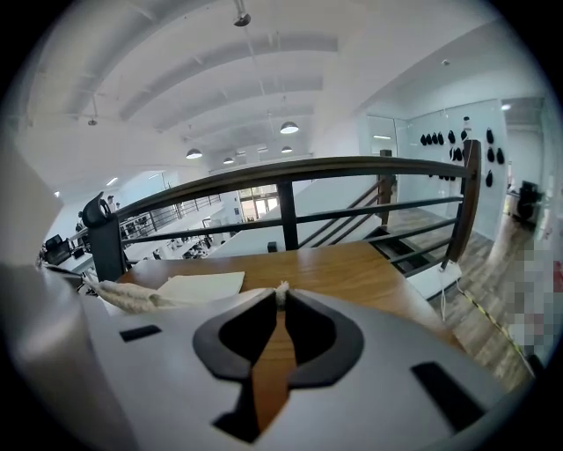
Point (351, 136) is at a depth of 2664 mm.
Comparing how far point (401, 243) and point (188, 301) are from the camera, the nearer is point (188, 301).
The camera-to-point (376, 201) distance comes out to 2062 mm.
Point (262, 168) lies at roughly 477 mm from the camera.
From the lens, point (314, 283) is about 279 mm away.
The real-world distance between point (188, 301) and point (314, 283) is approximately 296 mm.
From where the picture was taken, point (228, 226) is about 583 mm away.
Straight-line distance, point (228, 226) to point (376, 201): 2486 mm.
